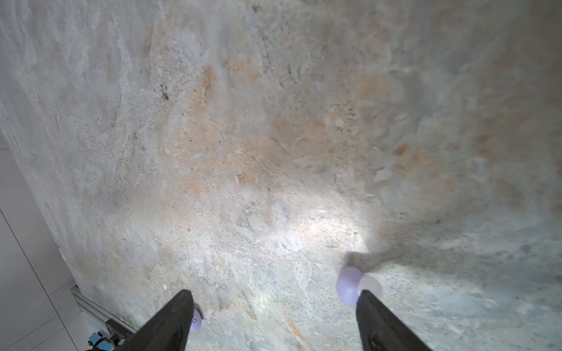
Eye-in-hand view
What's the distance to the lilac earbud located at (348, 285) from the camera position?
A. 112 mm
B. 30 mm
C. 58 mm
A
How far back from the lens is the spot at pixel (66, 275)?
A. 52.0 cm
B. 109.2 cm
A
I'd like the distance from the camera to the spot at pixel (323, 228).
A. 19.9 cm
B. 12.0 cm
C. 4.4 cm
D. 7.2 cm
B
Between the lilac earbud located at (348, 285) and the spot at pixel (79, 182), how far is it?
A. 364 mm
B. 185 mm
A
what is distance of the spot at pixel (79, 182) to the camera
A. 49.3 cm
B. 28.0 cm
B
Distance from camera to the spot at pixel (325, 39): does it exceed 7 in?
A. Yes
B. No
B
